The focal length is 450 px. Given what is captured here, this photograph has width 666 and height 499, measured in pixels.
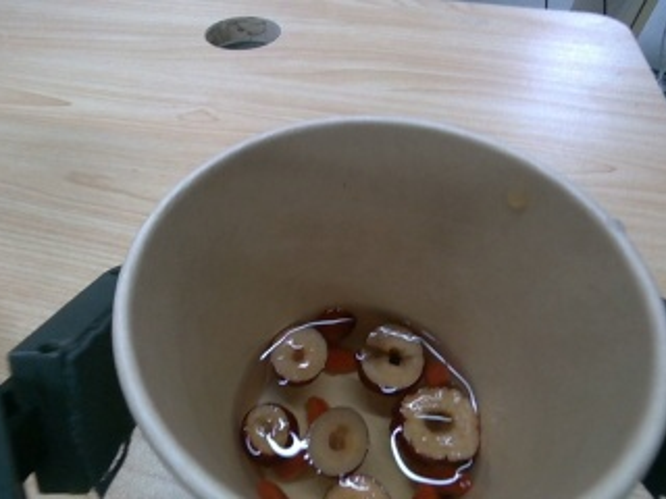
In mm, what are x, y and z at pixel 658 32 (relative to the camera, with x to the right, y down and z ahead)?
(1087, -727, 1545)

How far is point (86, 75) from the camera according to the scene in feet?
0.843

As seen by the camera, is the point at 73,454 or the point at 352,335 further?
the point at 352,335

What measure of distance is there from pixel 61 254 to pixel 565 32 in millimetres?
326

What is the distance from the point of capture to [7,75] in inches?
10.05

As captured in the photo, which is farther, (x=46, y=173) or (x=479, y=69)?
(x=479, y=69)

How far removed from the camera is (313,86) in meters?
0.253

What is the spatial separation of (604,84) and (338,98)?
0.499 ft

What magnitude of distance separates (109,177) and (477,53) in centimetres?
22.6

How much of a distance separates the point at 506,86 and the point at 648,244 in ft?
0.396

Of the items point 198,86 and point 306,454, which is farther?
point 198,86

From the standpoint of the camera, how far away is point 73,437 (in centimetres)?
6.0

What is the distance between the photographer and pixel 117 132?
0.726 feet

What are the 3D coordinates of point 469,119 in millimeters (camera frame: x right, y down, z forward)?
(70, -67, 235)

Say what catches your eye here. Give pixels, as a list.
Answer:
- paper cup [394, 306]

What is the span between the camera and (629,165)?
0.212 meters

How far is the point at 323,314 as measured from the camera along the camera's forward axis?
0.124m

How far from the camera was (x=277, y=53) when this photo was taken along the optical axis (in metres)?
0.278
